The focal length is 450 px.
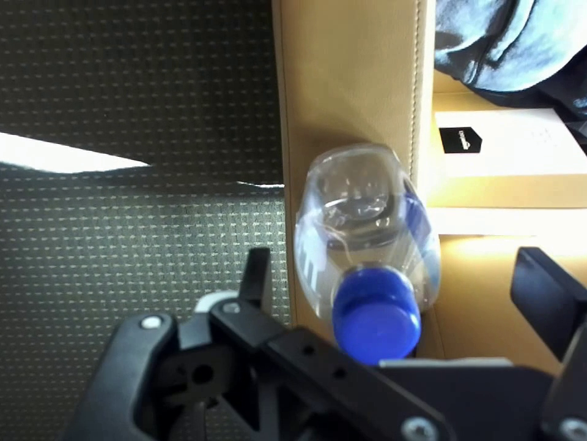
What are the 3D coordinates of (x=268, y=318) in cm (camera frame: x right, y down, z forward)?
(-0.6, 2.4, 11.2)

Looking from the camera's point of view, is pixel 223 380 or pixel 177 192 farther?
pixel 177 192

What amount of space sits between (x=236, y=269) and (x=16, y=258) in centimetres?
54.0

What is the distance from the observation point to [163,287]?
1.125m

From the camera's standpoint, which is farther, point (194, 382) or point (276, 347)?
point (194, 382)

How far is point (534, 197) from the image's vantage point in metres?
0.369

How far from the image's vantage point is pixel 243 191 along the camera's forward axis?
1.027m

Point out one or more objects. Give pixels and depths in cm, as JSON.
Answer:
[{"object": "white-and-tan carton", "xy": [504, 141], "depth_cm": 43.4}]

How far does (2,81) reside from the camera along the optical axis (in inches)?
38.86

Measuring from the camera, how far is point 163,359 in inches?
3.96

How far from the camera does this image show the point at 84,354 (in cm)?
120.9

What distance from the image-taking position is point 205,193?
103.6 centimetres

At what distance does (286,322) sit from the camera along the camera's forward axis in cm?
114.6

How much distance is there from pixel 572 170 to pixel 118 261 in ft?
3.274

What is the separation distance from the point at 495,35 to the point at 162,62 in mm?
738

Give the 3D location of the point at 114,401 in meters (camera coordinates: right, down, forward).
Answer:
(-0.033, 0.034, 0.086)

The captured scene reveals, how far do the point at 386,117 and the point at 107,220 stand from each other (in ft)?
3.042

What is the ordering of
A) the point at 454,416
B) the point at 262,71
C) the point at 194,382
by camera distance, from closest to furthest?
the point at 454,416 → the point at 194,382 → the point at 262,71
